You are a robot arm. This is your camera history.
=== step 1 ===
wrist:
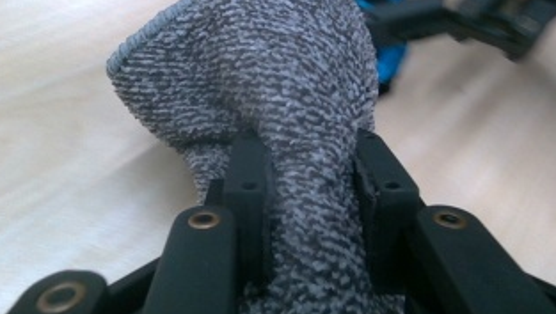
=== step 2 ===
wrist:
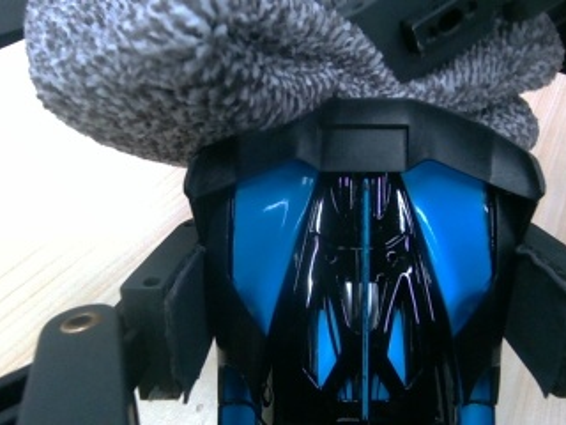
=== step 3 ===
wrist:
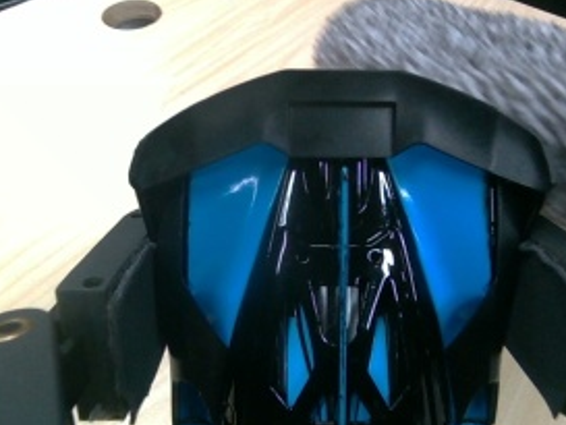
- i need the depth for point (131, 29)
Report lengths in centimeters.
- 36.4cm
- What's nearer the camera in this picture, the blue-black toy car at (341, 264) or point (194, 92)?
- the blue-black toy car at (341, 264)
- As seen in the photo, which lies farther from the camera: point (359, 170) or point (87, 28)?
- point (87, 28)
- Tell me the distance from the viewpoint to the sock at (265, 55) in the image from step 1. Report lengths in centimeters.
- 8.0cm
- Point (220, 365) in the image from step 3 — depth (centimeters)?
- 8.0cm
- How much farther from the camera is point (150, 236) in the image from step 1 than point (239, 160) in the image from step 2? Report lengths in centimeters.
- 7.0cm
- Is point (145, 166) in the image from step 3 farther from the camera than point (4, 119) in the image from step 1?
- nope
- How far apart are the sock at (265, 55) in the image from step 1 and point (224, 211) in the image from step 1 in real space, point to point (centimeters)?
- 3.4cm
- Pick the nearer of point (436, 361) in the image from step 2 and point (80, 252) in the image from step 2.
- point (436, 361) in the image from step 2
